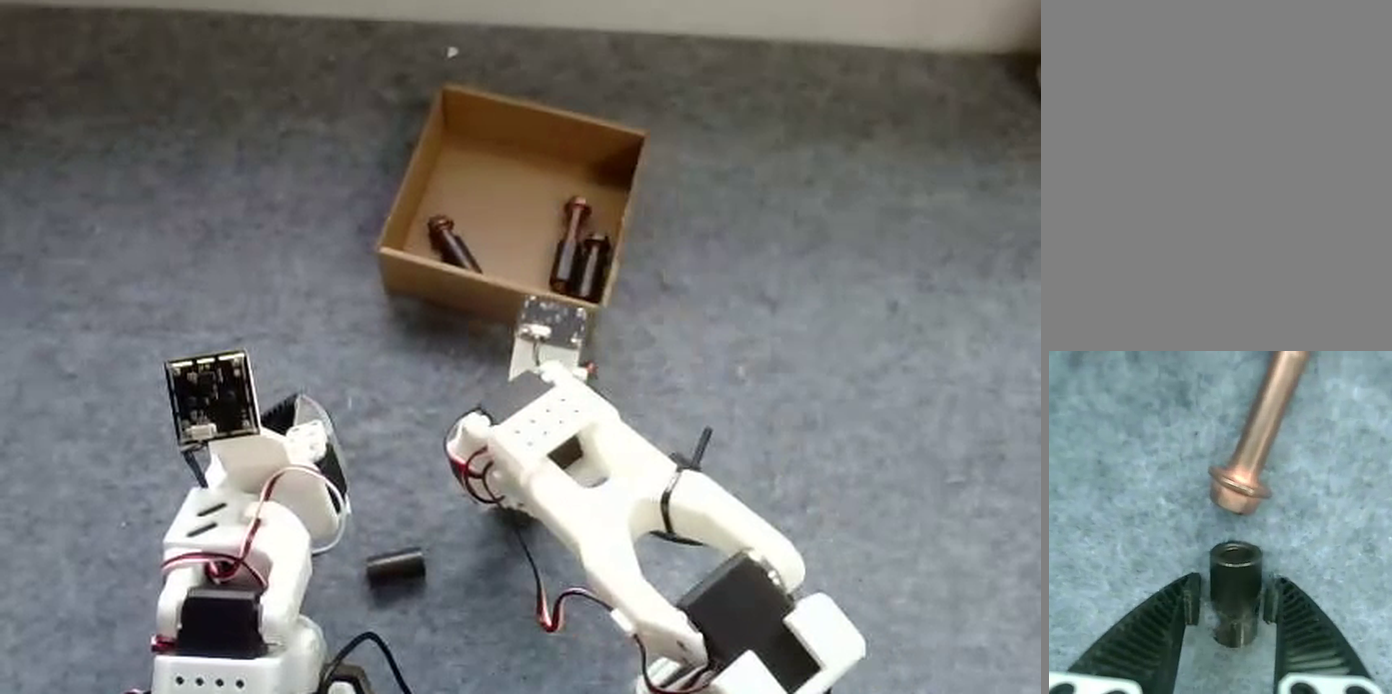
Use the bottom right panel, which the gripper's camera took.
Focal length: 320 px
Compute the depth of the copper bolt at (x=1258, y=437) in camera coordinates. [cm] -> It's roughly 9.4 centimeters from the lens.
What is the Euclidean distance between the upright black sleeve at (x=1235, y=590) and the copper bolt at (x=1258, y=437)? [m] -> Straight line: 0.051 meters.
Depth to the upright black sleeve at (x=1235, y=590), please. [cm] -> Around 10.9 centimeters.
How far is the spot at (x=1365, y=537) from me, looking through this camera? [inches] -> It's about 4.6 inches away.
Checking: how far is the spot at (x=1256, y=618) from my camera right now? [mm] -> 120 millimeters.
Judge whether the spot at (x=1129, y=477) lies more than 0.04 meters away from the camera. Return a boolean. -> true
